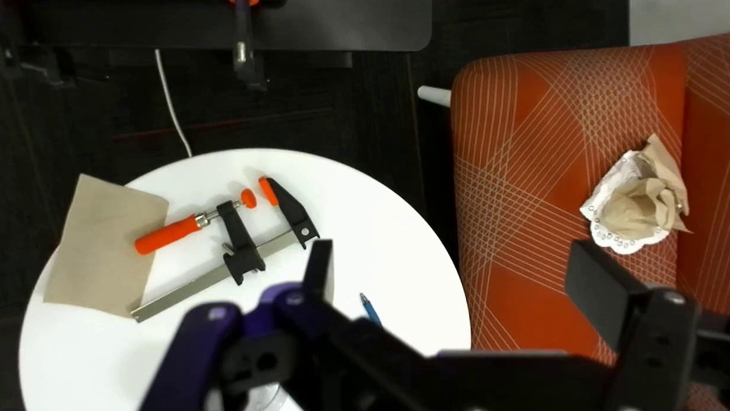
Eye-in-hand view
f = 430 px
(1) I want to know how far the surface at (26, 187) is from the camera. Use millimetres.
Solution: 1046 mm, roughly.
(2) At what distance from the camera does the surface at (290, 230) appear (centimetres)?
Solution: It's 55.7 cm away.
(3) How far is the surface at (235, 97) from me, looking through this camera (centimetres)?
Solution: It's 112.5 cm away.
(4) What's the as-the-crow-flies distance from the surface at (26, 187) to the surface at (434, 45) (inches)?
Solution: Roughly 43.2 in.
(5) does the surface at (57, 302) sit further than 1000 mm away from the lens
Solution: no
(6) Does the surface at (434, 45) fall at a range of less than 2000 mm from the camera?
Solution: yes
